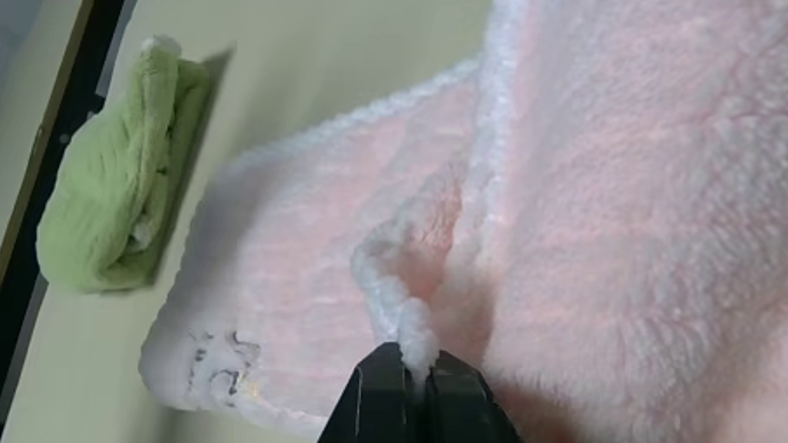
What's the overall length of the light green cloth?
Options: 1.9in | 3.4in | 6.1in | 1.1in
6.1in
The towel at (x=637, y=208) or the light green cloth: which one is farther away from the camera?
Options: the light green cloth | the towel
the light green cloth
